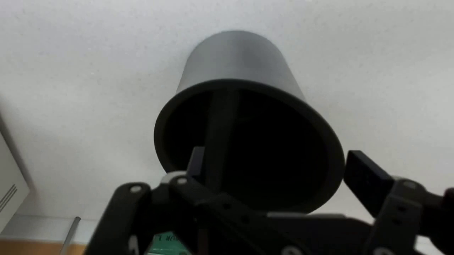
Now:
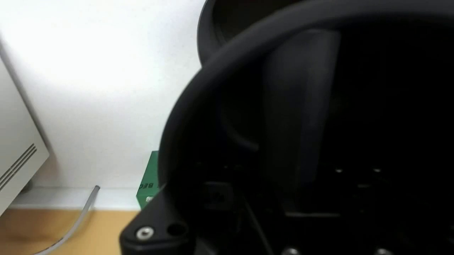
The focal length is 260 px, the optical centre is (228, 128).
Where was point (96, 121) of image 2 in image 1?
[84, 163]
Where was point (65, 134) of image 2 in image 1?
[48, 172]
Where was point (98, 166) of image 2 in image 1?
[82, 201]
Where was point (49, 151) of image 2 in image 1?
[29, 186]
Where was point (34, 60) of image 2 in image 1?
[23, 105]
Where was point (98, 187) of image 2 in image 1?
[78, 218]
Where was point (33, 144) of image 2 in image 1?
[14, 185]
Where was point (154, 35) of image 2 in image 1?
[156, 96]
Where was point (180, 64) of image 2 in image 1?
hidden
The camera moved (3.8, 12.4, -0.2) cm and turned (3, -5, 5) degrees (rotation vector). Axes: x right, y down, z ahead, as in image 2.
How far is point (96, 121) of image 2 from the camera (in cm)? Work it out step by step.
Match in image 1: (84, 163)
Lens distortion: small
Corrected for the turn = (84, 163) rotated by (-3, 5, -5) degrees = (115, 186)
Parallax in y = 186 - 121 = 65 px
Pixels from centre = 186 - 128 = 58 px
Depth = (focal length × move down - pixels from centre × move ahead) / parallax = (260 × 12.4 - 58 × (-0.2)) / 65 = (3224 - (-11.6)) / 65 = 3235.6 / 65 = 49.8 cm
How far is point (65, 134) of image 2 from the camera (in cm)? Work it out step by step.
Match in image 1: (48, 172)
Lens distortion: small
Corrected for the turn = (48, 172) rotated by (-3, 5, -5) degrees = (83, 197)
Parallax in y = 197 - 134 = 63 px
Pixels from centre = 197 - 128 = 69 px
Depth = (focal length × move down - pixels from centre × move ahead) / parallax = (260 × 12.4 - 69 × (-0.2)) / 63 = (3224 - (-13.8)) / 63 = 3237.8 / 63 = 51.4 cm
